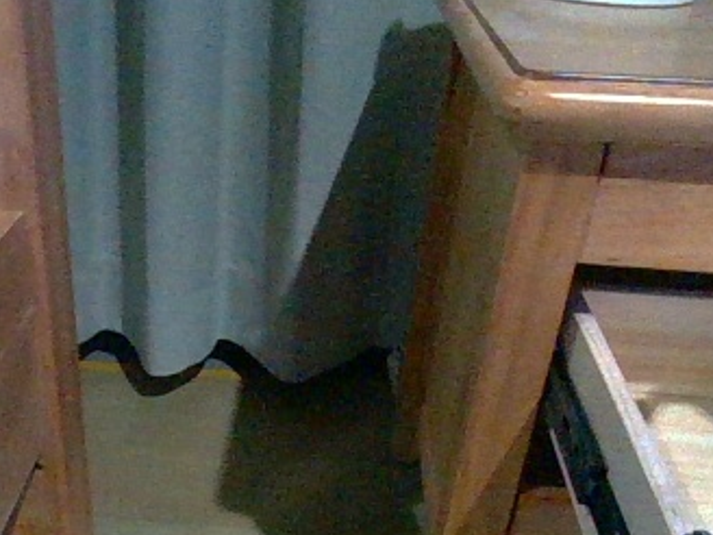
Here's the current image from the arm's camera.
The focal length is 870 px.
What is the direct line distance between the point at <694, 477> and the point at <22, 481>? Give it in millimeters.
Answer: 369
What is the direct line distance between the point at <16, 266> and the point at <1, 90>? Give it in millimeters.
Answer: 93
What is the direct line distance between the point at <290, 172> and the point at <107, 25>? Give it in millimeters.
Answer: 233
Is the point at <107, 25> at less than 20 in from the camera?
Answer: no
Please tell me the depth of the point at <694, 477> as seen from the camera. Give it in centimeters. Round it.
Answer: 40
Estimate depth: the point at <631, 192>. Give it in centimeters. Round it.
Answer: 45
